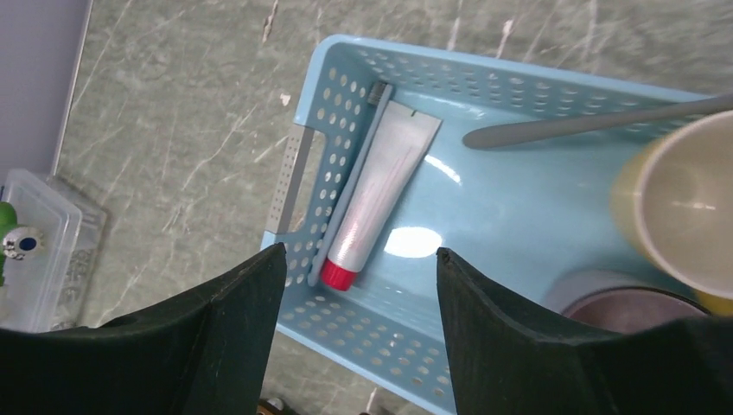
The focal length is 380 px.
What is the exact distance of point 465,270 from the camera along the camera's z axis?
11.2 cm

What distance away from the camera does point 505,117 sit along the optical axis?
287 millimetres

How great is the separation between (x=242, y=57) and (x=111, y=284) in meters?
0.323

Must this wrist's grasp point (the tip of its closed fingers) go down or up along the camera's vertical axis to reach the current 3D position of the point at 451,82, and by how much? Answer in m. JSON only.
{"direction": "up", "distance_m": 0.105}

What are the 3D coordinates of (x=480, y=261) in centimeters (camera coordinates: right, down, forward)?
(8.4, 4.4, 29.4)

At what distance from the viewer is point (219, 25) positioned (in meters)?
0.394

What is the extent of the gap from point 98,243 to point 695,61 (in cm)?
61.8

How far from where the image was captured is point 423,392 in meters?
0.239

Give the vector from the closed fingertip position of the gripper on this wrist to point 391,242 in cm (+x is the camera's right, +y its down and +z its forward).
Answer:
(2.2, 1.3, 17.1)

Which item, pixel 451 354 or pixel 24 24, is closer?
pixel 451 354

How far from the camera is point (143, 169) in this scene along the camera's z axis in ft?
1.437

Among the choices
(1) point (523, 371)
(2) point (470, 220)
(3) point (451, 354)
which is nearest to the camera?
(1) point (523, 371)

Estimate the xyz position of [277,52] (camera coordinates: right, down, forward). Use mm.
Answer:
(-95, -151, 368)

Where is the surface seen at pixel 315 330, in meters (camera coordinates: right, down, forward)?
(-0.042, 0.091, 0.273)

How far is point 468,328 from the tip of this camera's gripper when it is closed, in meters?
0.062

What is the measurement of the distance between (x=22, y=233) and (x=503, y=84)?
514 mm

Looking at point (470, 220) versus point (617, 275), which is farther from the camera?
point (470, 220)

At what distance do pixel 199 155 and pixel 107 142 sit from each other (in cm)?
15.4

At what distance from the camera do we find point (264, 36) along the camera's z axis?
0.373 metres

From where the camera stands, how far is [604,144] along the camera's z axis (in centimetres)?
26.2

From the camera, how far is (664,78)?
0.826 feet

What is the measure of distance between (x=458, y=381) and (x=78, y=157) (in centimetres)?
56.7

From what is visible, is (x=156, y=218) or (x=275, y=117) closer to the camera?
(x=275, y=117)

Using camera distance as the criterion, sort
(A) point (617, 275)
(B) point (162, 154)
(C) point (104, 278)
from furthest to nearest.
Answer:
(C) point (104, 278) > (B) point (162, 154) > (A) point (617, 275)

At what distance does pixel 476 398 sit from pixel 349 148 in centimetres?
25.3

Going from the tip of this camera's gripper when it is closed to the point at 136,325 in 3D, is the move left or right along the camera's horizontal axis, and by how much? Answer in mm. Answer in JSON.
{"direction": "left", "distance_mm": 39}

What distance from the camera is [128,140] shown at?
1.469 feet
